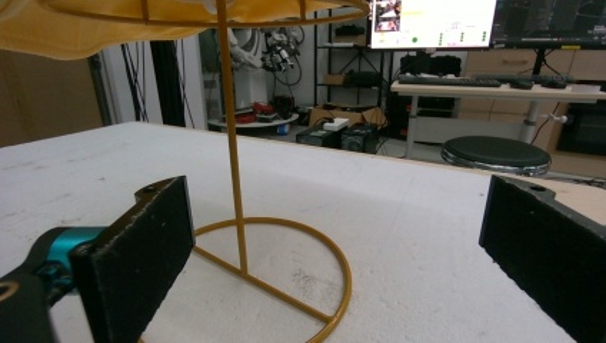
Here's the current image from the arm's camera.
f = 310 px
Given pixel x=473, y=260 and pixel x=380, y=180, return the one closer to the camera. pixel x=473, y=260
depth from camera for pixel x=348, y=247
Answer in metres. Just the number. 0.264
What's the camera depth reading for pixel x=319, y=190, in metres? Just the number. 0.369
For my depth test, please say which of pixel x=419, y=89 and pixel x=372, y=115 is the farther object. pixel x=372, y=115
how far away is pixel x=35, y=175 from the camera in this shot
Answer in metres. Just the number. 0.425
